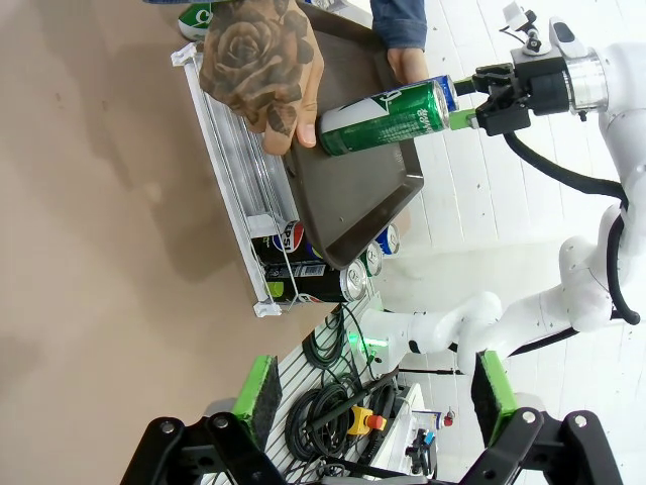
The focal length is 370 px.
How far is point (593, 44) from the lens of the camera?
4.081 feet

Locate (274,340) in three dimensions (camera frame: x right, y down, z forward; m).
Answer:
(-0.072, 0.139, 0.531)

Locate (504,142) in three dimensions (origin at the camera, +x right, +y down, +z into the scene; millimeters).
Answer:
(933, -532, 1673)

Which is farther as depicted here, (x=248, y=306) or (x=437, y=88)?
(x=248, y=306)

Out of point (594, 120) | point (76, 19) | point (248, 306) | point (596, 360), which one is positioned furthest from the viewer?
point (596, 360)

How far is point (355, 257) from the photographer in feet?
1.283

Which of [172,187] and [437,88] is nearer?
[437,88]

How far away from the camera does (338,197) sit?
41.1 cm

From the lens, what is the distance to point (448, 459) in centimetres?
231.3

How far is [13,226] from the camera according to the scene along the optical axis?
245 mm

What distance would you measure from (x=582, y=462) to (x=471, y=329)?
0.839m

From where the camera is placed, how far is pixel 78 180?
0.304 m

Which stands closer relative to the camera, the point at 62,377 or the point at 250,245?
the point at 62,377

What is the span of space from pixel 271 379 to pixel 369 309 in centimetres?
96.9

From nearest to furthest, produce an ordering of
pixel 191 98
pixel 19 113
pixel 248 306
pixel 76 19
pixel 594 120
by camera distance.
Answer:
1. pixel 19 113
2. pixel 76 19
3. pixel 191 98
4. pixel 248 306
5. pixel 594 120

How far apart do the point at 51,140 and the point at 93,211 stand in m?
0.086

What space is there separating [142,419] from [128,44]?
1.417ft

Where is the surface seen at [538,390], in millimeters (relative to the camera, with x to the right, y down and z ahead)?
(1310, 872, 1833)

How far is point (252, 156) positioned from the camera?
0.512m

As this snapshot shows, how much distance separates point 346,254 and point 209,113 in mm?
260

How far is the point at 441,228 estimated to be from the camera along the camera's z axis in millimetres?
1997

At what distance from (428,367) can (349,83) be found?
1.948m

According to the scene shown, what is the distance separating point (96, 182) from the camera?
321 mm
